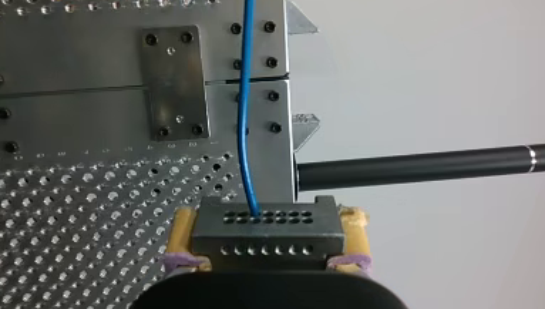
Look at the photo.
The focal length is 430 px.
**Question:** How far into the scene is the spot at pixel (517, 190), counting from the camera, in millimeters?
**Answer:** Approx. 471 millimetres.

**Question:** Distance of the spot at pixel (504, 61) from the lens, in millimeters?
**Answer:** Approx. 448 millimetres.

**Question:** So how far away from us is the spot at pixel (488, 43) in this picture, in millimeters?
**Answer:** Approx. 441 millimetres.

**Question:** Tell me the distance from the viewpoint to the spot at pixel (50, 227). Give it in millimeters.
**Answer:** Approx. 409 millimetres.

